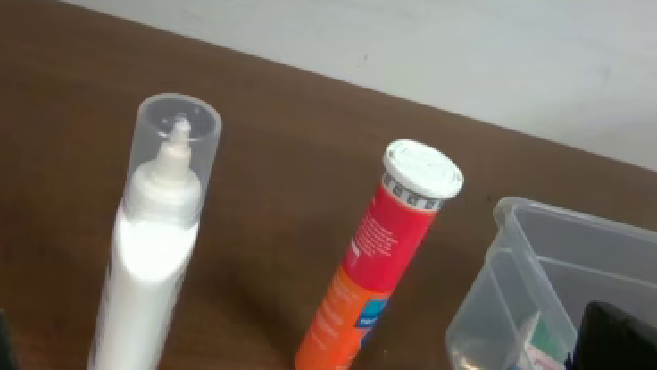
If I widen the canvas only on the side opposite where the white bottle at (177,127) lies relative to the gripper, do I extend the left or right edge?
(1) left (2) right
2

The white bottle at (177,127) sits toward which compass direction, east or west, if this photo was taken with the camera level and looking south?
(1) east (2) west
1

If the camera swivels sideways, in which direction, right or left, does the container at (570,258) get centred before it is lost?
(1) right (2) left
1

